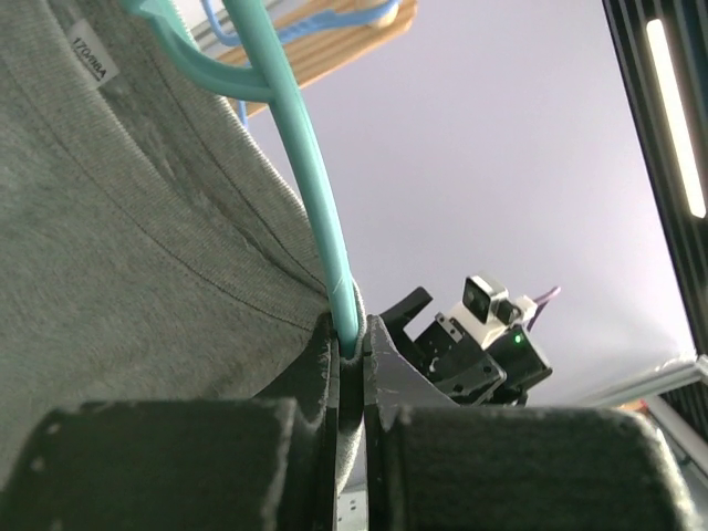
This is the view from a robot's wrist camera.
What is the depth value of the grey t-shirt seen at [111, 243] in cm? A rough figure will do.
Approximately 15cm.
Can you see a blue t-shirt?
nope
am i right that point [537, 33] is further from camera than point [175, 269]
yep
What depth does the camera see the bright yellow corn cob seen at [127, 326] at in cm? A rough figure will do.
No bright yellow corn cob in view, so I can't say.
